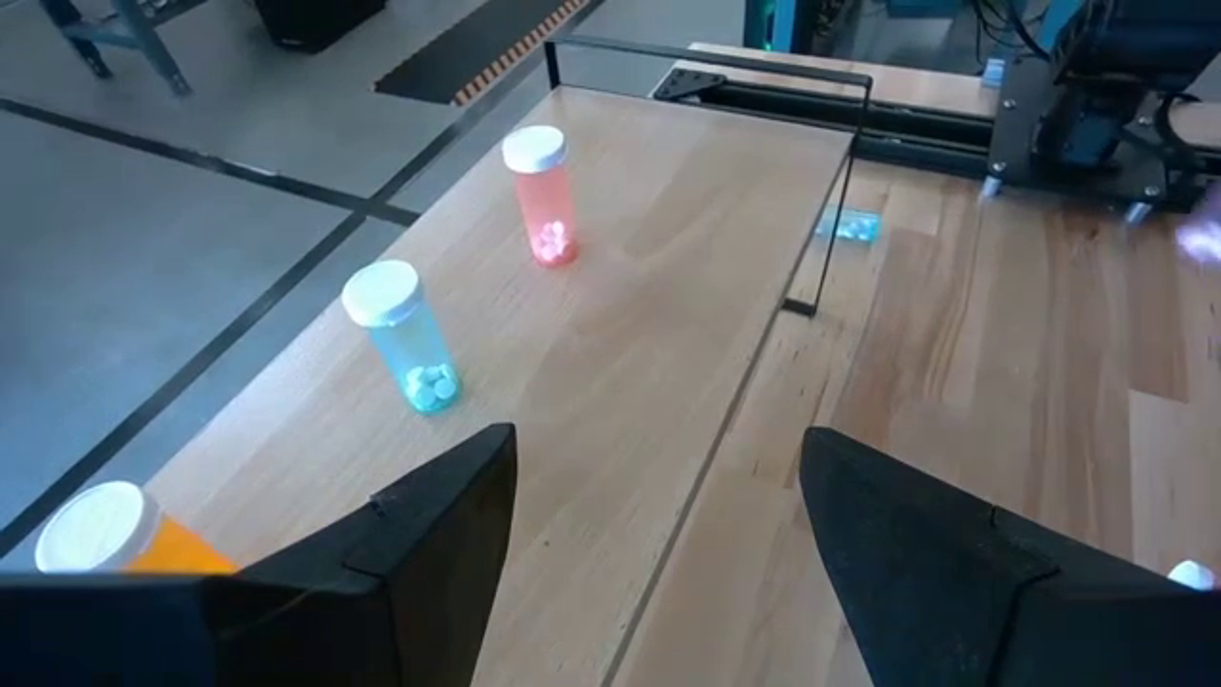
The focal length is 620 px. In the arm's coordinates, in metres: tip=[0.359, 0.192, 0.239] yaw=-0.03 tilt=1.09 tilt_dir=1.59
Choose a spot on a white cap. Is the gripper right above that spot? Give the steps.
White cap: at (531, 149)
Spot straight below the gripper: (685, 642)
Gap right in the image ~ -0.049 m
Gap up in the image ~ 0.178 m
Image right, in the arm's axes = (cos(yaw), sin(yaw)) = (cos(-0.03), sin(-0.03)) = (1.000, -0.030)
Image up, in the arm's axes = (-sin(yaw), cos(yaw)) = (0.030, 1.000)
Move = gap right * image right + gap up * image up = -0.049 * (1.000, -0.030) + 0.178 * (0.030, 1.000) = (-0.044, 0.179) m
Target = tip + move = (0.359, 0.192) + (-0.044, 0.179) = (0.315, 0.371) m
Distance to move = sqrt((-0.044)**2 + 0.179**2) = 0.184 m
Lined up (within 0.02 m)? 0.184 >= 0.02, so no
